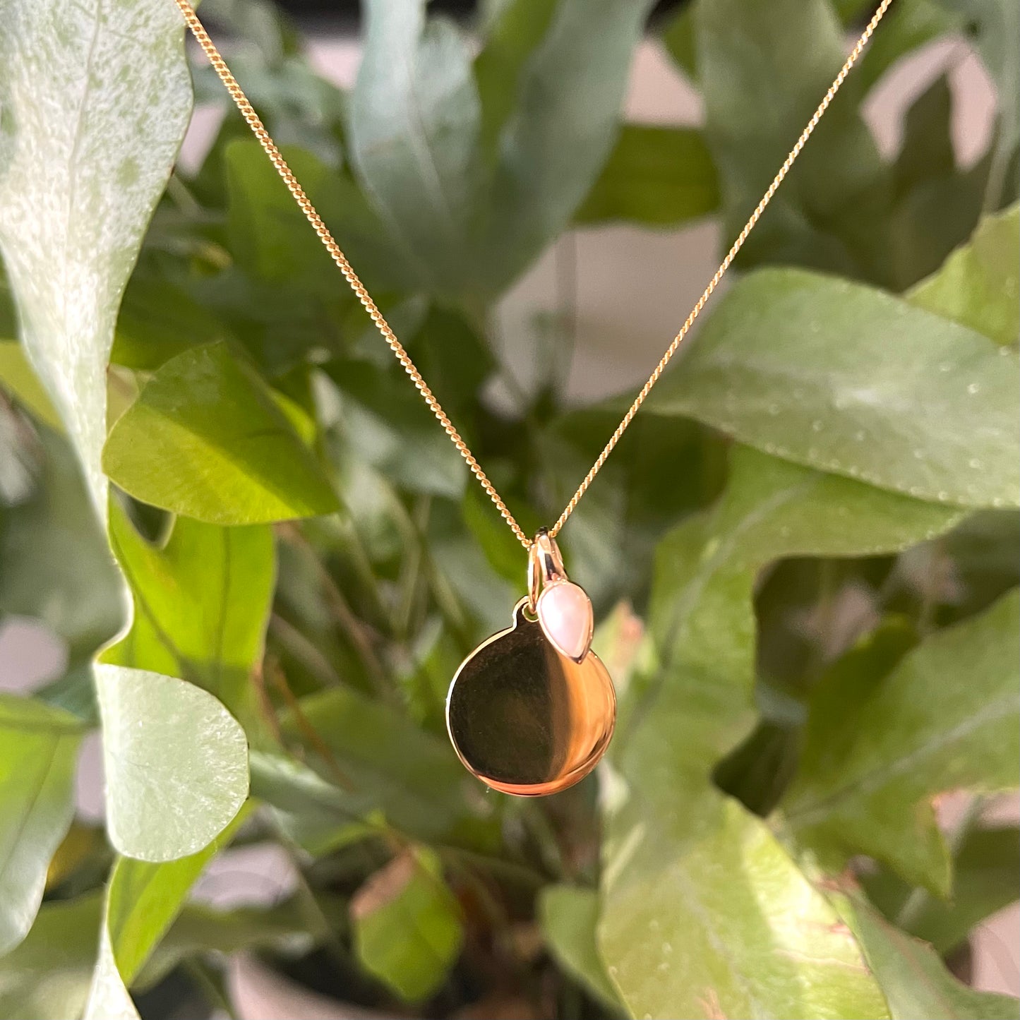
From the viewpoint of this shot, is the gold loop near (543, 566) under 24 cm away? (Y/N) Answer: Y
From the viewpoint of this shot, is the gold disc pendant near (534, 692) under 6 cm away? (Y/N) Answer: N
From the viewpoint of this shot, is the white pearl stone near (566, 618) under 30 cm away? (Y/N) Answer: Y
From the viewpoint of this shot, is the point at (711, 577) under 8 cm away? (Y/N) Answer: N
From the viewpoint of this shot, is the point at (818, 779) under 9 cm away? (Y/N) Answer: N
